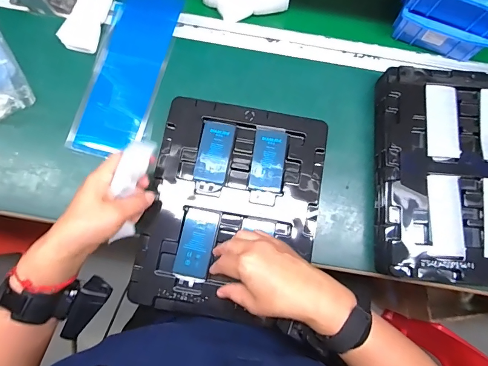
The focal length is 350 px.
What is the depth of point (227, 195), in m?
0.454
